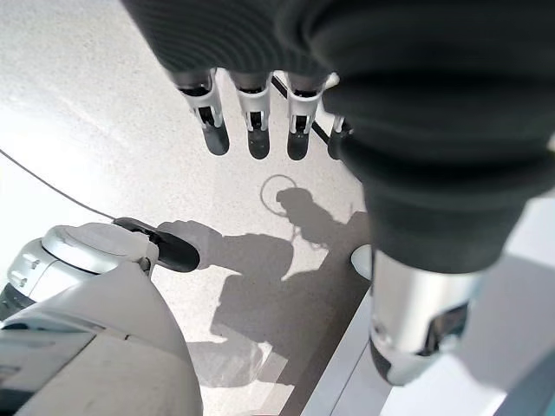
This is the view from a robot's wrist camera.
In this image, the depth of pixel (146,225) is roughly 60.7 cm.
In this image, the depth of pixel (345,321) is roughly 85.5 cm.
In this image, the depth of pixel (325,175) is roughly 80.5 cm.
